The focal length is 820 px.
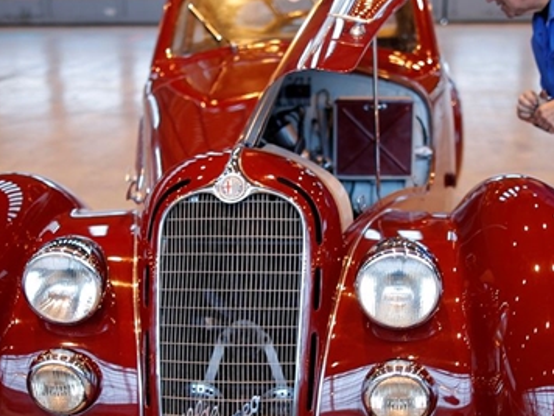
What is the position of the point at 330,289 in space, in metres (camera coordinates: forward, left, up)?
(2.14, -0.14, -0.21)

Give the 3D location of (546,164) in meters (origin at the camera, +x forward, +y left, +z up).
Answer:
(6.76, -2.25, 0.36)

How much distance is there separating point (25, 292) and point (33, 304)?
4cm

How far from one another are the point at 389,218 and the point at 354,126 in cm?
110

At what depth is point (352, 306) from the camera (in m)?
2.12

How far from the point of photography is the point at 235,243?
6.80 feet

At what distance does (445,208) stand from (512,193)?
1.34 metres

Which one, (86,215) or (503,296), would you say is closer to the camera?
(503,296)

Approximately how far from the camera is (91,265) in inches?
84.4

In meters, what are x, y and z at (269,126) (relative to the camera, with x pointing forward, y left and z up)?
(3.38, 0.03, 0.33)

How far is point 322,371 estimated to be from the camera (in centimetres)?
204

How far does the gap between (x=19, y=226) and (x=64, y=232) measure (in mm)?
131

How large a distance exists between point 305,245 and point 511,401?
63 cm

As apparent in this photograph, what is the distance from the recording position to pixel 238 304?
2061 mm

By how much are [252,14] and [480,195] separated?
2.32m

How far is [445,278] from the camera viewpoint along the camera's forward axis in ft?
7.11

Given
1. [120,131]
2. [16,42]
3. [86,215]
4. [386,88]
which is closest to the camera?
[86,215]

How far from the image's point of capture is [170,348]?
2.06 metres

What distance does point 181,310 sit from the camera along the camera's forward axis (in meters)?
2.07

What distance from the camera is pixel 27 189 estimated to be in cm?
262

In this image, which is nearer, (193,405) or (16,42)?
(193,405)

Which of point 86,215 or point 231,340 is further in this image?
point 86,215

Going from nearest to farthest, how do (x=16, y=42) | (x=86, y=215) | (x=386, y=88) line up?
1. (x=86, y=215)
2. (x=386, y=88)
3. (x=16, y=42)
